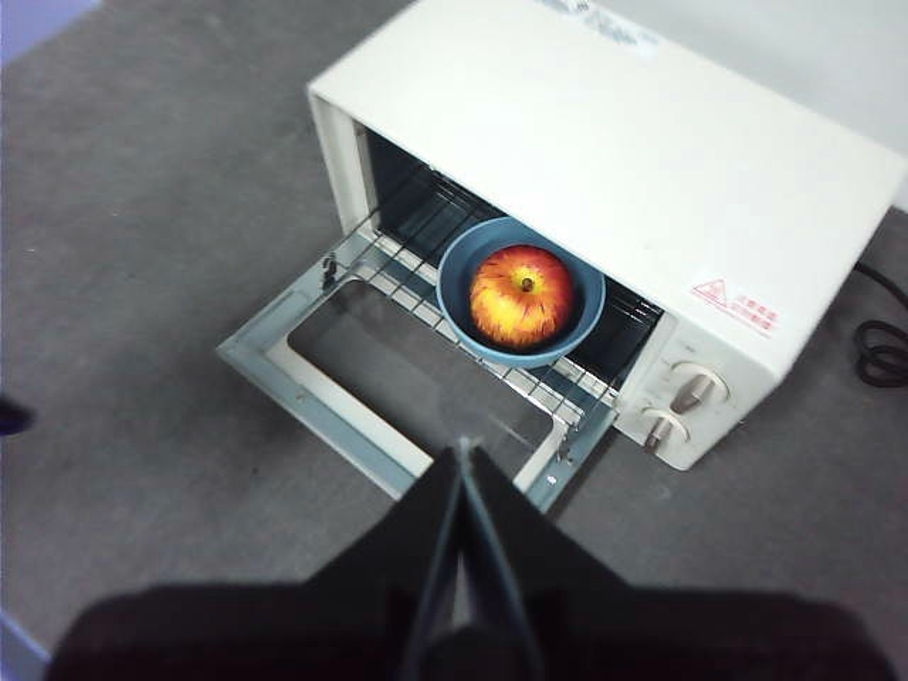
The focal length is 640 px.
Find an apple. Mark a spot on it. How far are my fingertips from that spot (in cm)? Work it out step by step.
Where the fingertips would meet: pixel (465, 461), depth ≈ 13.4 cm
Apple: pixel (521, 290), depth ≈ 43.9 cm
Forward = object depth - fingertip depth = 43.9 - 13.4 = 30.5 cm
Right of the fingertips ≈ 3.8 cm
Down from the fingertips ≈ -5.9 cm
Distance = √(forward² + right² + down²) = √(30.5² + 3.8² + (-5.9)²) = 31.3 cm
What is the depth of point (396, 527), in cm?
9.3
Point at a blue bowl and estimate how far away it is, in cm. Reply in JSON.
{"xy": [500, 233], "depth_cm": 48.1}
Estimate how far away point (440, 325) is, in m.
0.585
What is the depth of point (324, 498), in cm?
51.5
